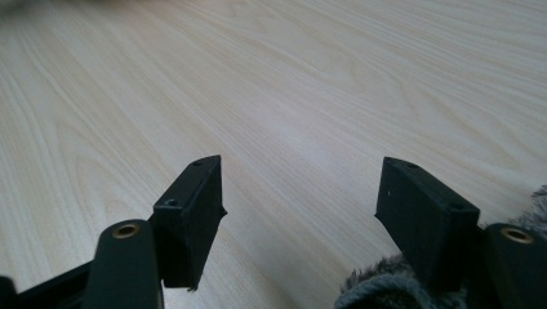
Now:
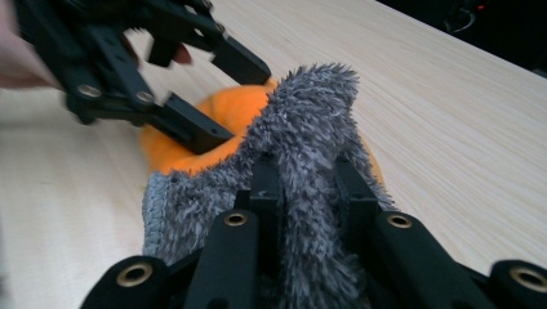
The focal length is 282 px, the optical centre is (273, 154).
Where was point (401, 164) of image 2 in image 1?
[376, 36]
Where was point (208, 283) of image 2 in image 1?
on the gripper
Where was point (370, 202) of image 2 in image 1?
on the gripper
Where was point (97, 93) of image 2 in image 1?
out of view
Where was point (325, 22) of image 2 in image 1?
out of view
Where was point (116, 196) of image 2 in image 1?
[60, 117]
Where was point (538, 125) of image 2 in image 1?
out of view
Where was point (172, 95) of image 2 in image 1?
moved
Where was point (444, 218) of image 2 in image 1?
[428, 78]
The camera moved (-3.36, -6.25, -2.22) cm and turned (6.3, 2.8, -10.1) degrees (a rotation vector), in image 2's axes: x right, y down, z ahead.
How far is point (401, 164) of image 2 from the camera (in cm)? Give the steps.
Match in image 1: (376, 36)
Lens distortion: small
Without the rotation = (376, 36) rotated by (-6.3, -2.8, 10.1) degrees = (373, 90)
Disparity in y = 90 − 164 = -74 px
Pixels from centre = 90 − 154 = -64 px
Depth = (focal length × move down − pixels from centre × move ahead) / disparity = (282 × (-6.25) − (-64) × (-2.22)) / (-74) = (-1762.5 − 142.08) / (-74) = -1904.58 / (-74) = 25.7 cm
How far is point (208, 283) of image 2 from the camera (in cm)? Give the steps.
Match in image 1: it moves with the camera, so can't triangulate
Depth ≈ 4.9 cm
